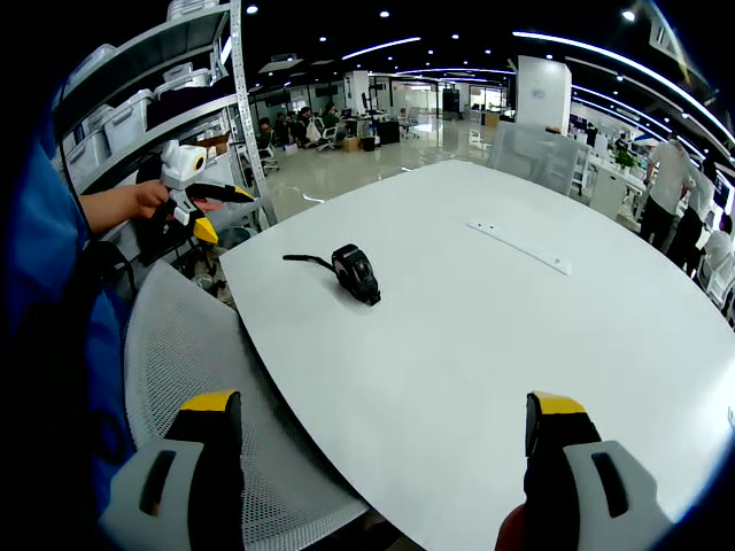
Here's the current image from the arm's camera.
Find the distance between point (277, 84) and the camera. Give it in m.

roughly 4.435 m

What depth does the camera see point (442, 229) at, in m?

roughly 0.598 m

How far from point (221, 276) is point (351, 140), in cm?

roughly 428.7 cm

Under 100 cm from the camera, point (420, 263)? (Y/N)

Y

